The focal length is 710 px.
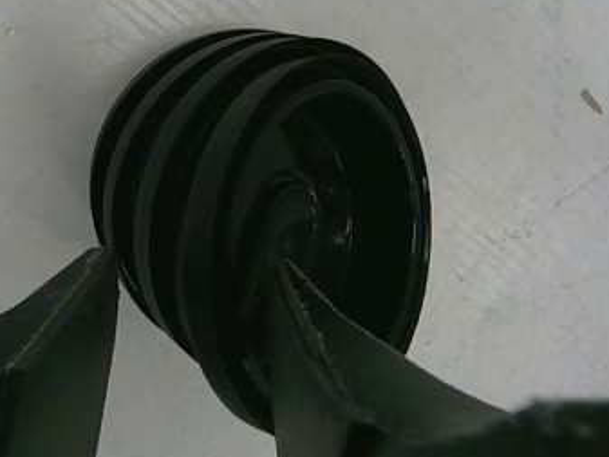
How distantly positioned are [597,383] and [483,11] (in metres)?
0.16

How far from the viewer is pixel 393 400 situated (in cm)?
7.9

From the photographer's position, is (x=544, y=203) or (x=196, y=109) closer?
(x=196, y=109)

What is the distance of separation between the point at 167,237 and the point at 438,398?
0.298 ft

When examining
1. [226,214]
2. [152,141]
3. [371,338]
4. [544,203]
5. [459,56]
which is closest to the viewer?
[371,338]

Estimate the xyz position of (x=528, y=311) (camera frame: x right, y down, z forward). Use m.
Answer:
(0.084, 0.031, 0.284)

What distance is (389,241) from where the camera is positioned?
0.20 m

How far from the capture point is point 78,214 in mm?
215

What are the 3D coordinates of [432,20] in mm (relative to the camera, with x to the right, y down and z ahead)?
(41, -68, 234)

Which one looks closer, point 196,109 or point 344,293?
point 196,109

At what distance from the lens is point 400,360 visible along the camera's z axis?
0.09 m

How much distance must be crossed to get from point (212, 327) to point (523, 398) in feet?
0.61

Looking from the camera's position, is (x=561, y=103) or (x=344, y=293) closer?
(x=344, y=293)

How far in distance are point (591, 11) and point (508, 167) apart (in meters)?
0.06

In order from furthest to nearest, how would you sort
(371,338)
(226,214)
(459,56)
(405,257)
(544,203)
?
(544,203) > (459,56) > (405,257) > (226,214) > (371,338)

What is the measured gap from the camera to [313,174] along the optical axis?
7.42 inches

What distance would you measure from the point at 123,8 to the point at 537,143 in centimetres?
15.2

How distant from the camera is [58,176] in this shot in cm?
21.0

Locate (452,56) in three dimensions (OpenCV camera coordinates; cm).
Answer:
(4.9, -5.7, 24.1)

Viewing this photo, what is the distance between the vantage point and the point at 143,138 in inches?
6.83

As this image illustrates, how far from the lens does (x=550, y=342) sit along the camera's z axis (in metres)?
0.29

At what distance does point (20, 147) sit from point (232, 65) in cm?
8.1

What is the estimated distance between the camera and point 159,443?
9.87 inches
